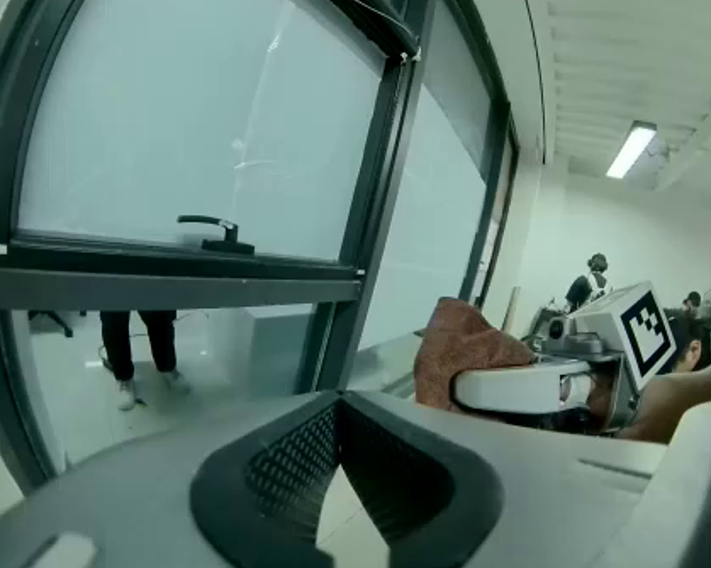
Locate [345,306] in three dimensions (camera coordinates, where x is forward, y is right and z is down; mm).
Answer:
(883, -35, 77)

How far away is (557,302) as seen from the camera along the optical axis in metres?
2.925

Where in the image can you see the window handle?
(228, 243)

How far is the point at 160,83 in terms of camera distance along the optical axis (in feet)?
1.031

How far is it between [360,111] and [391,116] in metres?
0.099

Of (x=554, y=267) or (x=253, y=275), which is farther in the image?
(x=554, y=267)

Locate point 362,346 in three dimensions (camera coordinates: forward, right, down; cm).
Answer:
(111.4, 3.1, 27.7)

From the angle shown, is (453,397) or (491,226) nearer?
(453,397)

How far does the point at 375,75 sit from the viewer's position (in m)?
0.699

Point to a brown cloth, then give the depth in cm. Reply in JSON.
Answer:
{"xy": [462, 345], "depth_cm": 19.7}

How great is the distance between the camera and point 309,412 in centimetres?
8.8

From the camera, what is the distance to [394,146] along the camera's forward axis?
0.752 metres

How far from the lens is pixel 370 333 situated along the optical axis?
3.727 ft

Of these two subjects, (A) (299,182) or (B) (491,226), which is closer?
(A) (299,182)

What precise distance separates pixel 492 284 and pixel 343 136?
2.902 metres

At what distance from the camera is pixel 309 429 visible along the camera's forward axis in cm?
8.5

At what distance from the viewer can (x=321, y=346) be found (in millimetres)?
949

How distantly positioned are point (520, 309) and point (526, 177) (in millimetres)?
1668

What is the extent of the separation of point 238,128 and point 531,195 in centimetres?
338.2
